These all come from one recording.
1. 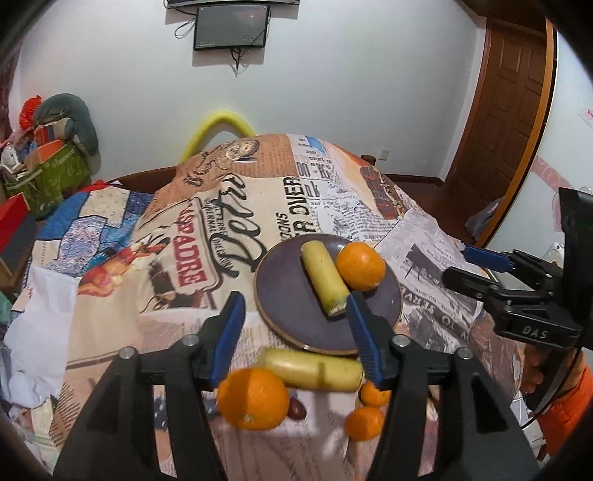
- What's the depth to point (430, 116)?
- I'd say 1.537m.
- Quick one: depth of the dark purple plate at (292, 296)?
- I'd estimate 0.276m.
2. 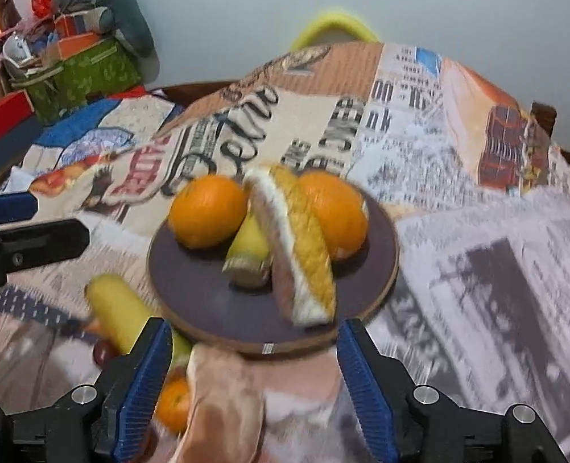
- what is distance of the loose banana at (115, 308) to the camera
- About 0.212m.
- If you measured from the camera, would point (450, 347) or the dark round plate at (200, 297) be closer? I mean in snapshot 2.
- Point (450, 347), by the look of it.
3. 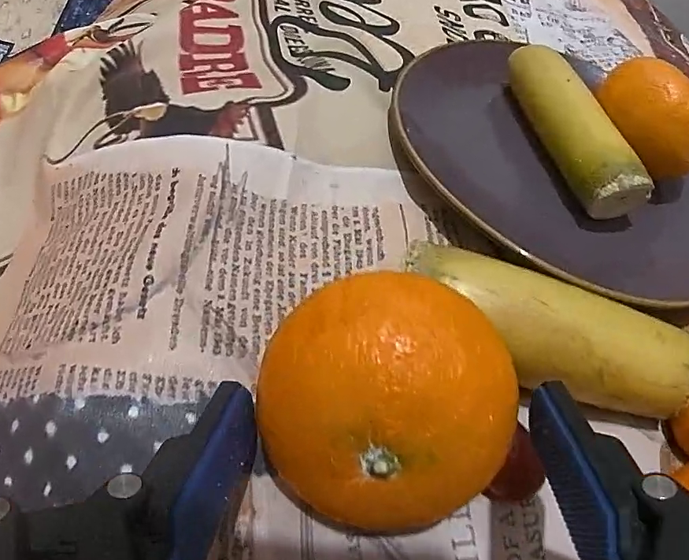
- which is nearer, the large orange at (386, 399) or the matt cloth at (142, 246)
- The large orange.
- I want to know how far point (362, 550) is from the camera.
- Close to 0.114m.
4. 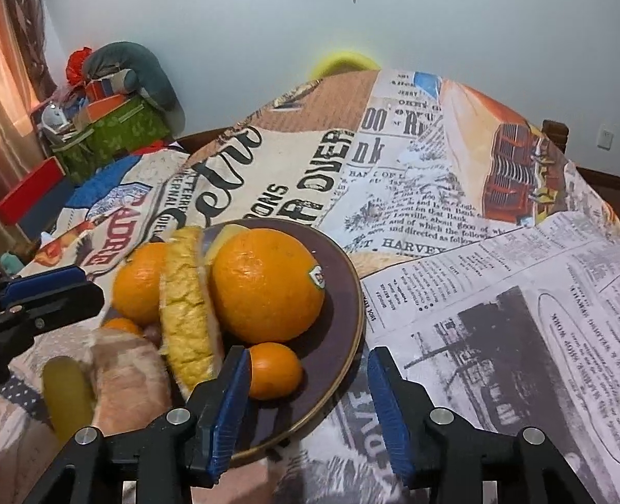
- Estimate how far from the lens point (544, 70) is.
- 0.901m.
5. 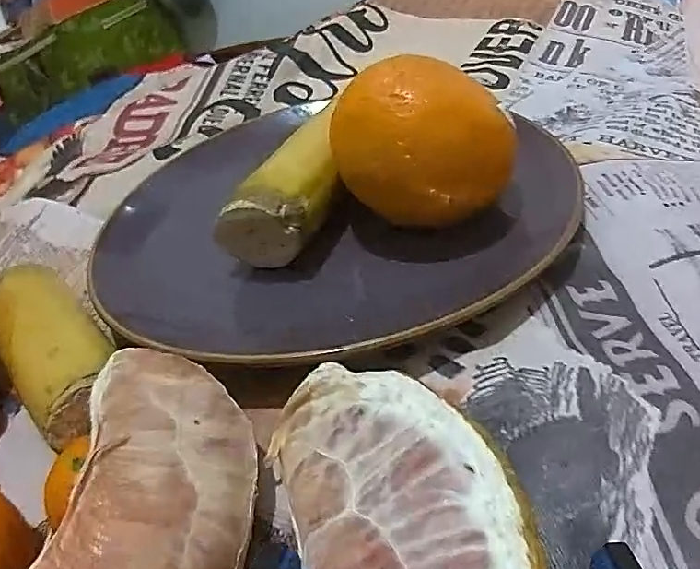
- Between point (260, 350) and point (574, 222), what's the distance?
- Close to 0.109m.
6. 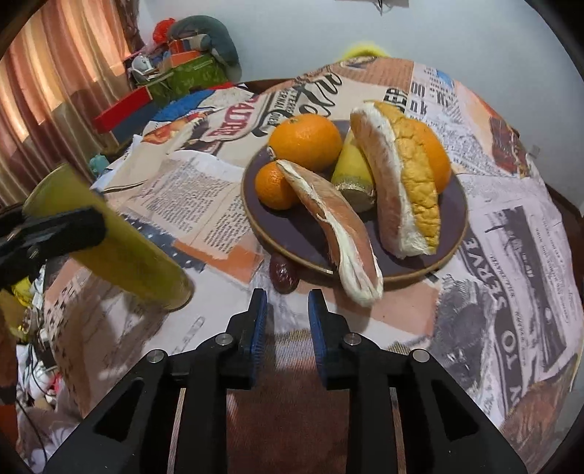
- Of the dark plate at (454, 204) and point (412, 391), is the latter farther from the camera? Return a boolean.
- false
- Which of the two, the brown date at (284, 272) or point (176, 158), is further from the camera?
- point (176, 158)
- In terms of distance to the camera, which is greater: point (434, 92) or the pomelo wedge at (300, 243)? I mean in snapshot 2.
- That's point (434, 92).
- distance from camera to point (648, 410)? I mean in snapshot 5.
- The camera is 0.129m from point (648, 410).
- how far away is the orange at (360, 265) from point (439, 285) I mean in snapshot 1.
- About 0.174m.
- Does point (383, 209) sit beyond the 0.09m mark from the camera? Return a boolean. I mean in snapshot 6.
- true
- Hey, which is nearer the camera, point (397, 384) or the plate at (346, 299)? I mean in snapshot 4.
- Point (397, 384).
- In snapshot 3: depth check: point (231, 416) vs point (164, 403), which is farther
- Point (164, 403), by depth.
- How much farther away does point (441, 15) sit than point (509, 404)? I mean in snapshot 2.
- 0.919m more distance.
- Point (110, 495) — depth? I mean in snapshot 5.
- Estimated at 0.108m.
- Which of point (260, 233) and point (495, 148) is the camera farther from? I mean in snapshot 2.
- Looks like point (495, 148).
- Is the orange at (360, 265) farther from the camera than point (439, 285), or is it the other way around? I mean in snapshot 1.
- Farther: point (439, 285)
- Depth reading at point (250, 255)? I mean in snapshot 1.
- Maybe 0.331m.
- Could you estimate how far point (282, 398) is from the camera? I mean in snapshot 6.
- Its depth is about 0.096m.
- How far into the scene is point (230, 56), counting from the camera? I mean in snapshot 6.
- Its depth is about 1.147m.
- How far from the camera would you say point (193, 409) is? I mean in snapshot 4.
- Around 0.079m.
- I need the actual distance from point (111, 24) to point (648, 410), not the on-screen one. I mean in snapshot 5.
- That's roughly 1.690m.
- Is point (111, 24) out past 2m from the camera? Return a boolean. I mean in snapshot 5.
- false
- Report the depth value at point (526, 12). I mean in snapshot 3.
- Approximately 0.365m.
